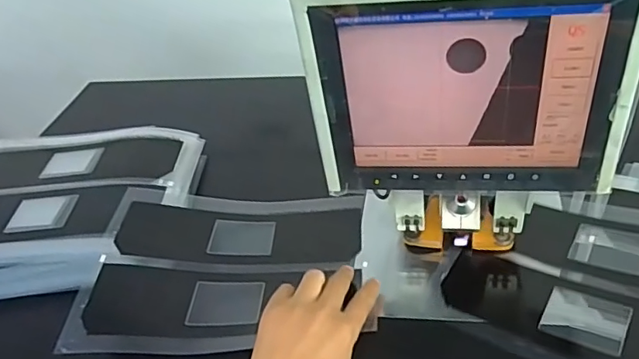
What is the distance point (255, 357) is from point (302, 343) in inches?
1.52

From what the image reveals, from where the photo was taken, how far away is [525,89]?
33.9 cm

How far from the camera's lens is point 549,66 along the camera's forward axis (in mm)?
324

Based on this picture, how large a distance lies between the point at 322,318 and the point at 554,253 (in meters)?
0.250

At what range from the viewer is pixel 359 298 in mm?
459

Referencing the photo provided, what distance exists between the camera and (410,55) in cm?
34.1

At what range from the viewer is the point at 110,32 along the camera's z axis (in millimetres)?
1583

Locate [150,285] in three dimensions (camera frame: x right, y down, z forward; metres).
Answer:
(-0.169, 0.107, 0.547)

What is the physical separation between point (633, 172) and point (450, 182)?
322mm

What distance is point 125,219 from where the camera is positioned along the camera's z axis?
23.44 inches

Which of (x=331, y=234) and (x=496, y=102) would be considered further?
(x=331, y=234)

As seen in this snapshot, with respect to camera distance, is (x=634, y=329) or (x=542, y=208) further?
(x=542, y=208)

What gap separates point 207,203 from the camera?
643 mm

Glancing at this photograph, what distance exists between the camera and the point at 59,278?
1.843 feet

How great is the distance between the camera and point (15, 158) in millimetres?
692

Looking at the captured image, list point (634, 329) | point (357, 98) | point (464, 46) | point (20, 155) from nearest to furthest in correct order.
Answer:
point (464, 46), point (357, 98), point (634, 329), point (20, 155)

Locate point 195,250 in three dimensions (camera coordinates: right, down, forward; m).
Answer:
(-0.133, 0.077, 0.585)

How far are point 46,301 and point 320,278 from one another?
1.040 feet

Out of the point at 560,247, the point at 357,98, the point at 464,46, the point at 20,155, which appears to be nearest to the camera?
the point at 464,46

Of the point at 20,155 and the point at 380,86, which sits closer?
the point at 380,86

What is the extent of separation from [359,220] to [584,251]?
0.237 m

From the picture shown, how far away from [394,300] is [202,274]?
0.202 meters

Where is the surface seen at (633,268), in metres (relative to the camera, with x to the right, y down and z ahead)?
(0.297, 0.084, 0.472)
